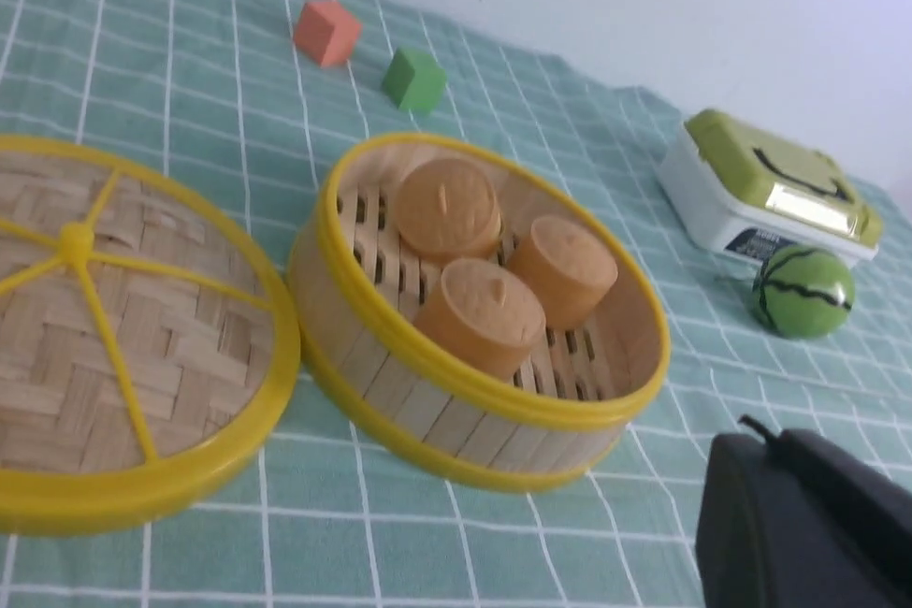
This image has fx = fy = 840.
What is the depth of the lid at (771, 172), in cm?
77.3
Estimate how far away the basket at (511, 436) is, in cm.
43.3
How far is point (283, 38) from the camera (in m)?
0.685
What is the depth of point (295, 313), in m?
0.438
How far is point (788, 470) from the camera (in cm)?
10.3
